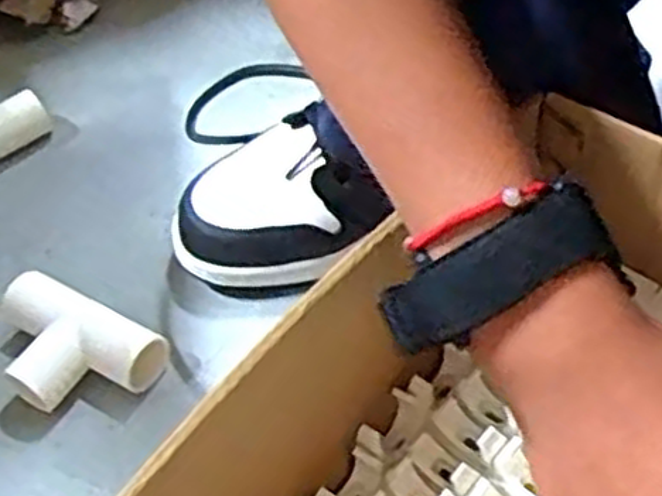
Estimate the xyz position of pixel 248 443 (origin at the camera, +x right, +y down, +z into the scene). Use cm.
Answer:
(-2.9, 6.8, 33.0)

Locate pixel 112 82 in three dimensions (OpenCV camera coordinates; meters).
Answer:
(-0.142, -0.108, 0.607)

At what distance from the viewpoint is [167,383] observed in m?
0.46

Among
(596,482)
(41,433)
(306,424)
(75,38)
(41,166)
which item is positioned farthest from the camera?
(75,38)

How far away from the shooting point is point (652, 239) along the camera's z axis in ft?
1.26

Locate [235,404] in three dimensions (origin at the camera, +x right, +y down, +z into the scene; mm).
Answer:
(-31, 52, 311)

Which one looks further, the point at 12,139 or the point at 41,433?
the point at 12,139

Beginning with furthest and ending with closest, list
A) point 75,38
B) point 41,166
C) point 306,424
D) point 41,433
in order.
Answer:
point 75,38, point 41,166, point 41,433, point 306,424

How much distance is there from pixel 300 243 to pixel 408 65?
0.643 ft

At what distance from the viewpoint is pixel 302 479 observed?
37.8 cm

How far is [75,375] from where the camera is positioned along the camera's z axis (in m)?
0.46

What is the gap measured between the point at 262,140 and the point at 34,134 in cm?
16.4

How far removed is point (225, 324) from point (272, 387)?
163 millimetres

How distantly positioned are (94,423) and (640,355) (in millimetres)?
278

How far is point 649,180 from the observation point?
0.36m

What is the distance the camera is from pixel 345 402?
1.244ft

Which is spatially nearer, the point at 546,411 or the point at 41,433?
the point at 546,411

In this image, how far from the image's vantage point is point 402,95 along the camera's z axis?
283mm

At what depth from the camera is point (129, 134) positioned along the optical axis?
0.57 m

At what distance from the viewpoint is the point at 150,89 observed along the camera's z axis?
596 millimetres

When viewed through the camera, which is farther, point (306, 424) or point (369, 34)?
point (306, 424)

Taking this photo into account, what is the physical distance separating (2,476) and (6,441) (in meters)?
0.02
